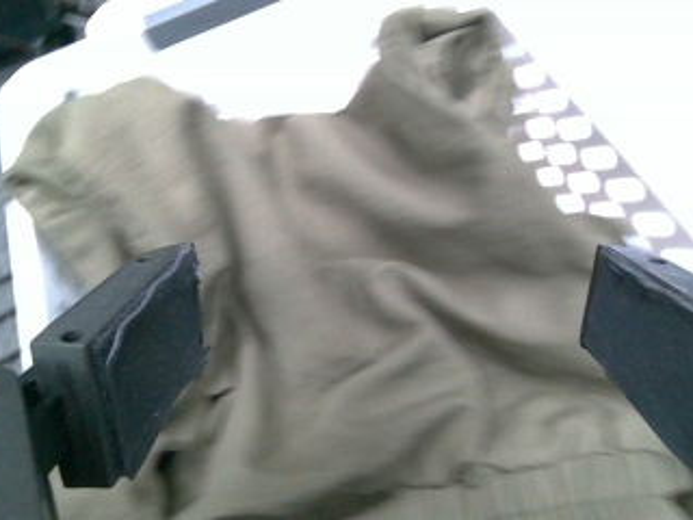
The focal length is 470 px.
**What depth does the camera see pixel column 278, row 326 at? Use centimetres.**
21.0 cm

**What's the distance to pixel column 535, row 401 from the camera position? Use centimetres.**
19.9 cm

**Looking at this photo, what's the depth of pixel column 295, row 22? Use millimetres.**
239 mm

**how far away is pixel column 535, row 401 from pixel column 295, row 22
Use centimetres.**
21.5 cm

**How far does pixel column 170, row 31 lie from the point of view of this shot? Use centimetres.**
21.4 cm

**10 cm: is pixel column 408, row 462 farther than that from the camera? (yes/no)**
yes

